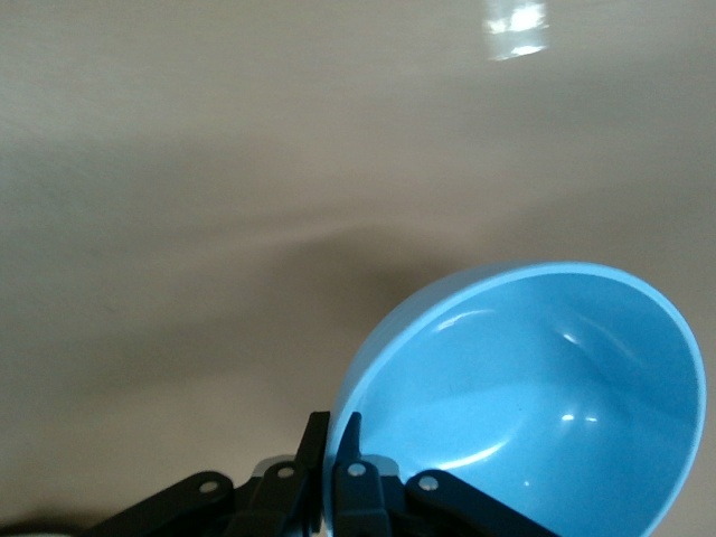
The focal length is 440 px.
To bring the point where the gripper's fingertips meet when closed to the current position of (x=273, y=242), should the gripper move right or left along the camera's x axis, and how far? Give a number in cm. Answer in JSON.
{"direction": "left", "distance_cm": 3.6}

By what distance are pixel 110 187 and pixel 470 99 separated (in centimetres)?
18.5

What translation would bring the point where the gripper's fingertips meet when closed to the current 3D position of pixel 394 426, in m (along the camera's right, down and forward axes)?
(0.023, -0.001, 0.008)

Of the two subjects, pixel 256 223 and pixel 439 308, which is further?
pixel 256 223

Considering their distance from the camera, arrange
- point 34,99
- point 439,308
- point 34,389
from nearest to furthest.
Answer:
1. point 439,308
2. point 34,99
3. point 34,389

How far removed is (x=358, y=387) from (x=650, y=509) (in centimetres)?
11.9

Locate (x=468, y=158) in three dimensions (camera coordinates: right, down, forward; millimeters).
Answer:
(57, -61, 230)

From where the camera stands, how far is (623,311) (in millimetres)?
149

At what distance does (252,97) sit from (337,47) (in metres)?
0.047

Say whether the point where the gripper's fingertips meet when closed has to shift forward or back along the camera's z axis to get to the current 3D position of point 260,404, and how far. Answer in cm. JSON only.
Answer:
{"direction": "forward", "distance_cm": 10.3}

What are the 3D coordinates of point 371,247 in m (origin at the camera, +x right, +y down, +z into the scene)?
(0.006, -0.014, 0.239)

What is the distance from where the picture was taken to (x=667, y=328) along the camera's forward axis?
0.142 meters

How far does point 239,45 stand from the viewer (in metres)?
0.198

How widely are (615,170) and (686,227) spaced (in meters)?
0.065

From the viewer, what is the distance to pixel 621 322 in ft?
0.501

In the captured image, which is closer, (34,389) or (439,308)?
(439,308)

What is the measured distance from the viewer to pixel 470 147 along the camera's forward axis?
0.227m

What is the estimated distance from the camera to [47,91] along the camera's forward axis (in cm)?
19.5

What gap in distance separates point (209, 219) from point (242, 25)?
9.3 centimetres

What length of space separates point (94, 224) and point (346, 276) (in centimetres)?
13.2

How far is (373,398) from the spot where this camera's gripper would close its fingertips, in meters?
0.021

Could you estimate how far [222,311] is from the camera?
24.2 cm

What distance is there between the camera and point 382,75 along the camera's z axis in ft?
0.688

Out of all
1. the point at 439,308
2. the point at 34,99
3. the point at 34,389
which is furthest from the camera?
the point at 34,389

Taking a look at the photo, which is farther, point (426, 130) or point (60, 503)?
point (60, 503)

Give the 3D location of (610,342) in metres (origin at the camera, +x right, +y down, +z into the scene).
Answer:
(0.093, 0.026, 0.161)

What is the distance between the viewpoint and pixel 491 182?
23.6 cm
